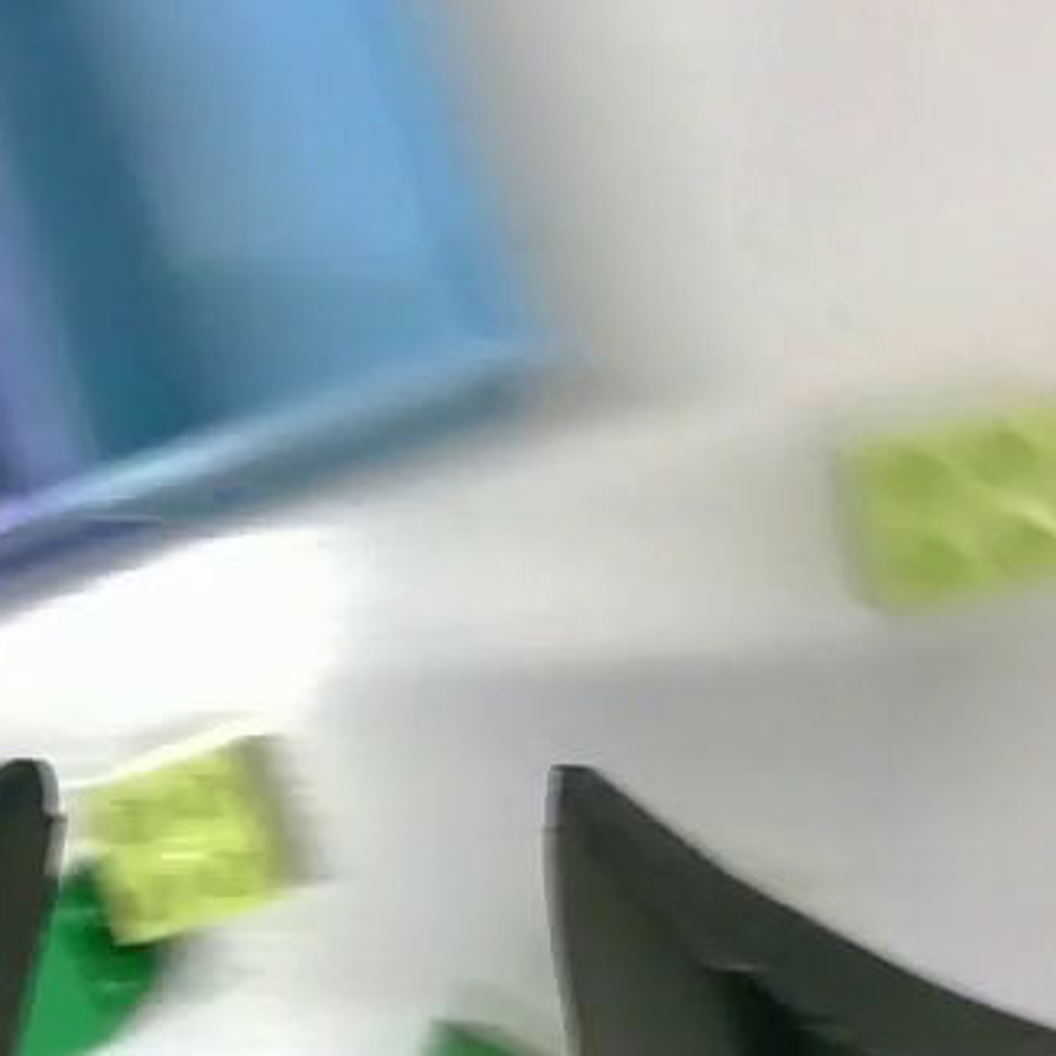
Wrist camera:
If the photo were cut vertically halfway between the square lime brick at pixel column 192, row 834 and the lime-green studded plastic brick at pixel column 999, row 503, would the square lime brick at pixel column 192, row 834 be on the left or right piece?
left

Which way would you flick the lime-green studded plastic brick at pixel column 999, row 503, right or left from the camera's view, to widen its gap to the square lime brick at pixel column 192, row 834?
right

